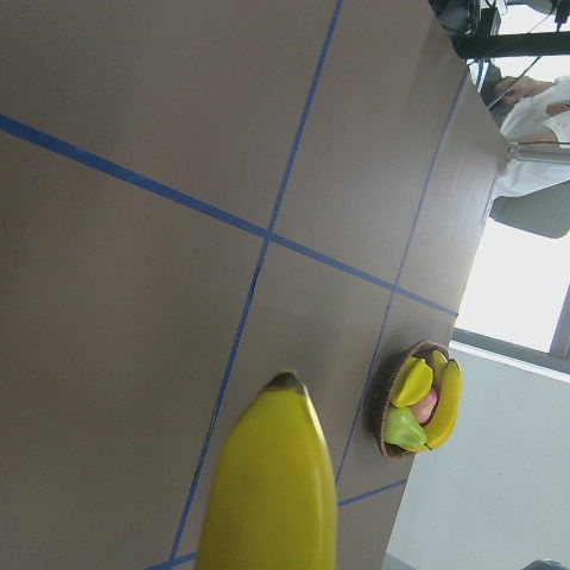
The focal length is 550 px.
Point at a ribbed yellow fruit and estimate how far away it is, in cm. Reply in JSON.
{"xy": [272, 504], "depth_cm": 14.2}
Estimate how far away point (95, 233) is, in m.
0.45
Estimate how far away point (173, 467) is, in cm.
60.3
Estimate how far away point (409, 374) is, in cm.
95.9
